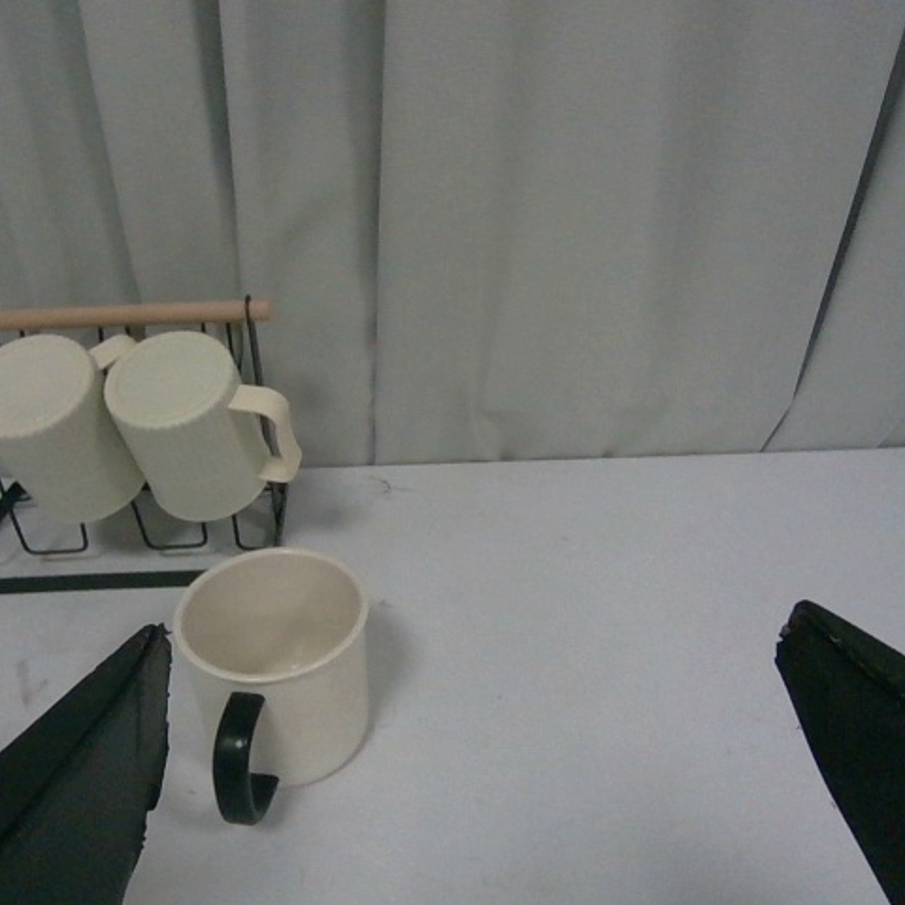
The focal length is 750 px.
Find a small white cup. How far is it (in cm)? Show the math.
Position in the image: (32, 396)
Opposite edges: (45, 334), (57, 515)
Size in the image = √((57 − 45)² + (515 − 334)²) = 181 px
True size ≈ 10.9 cm
Distance = focal length × true size ÷ size in the image = 750 × 10.9 ÷ 181 = 45.2 cm
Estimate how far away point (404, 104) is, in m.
0.44
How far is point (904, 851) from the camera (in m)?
0.08
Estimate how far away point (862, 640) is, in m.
0.09
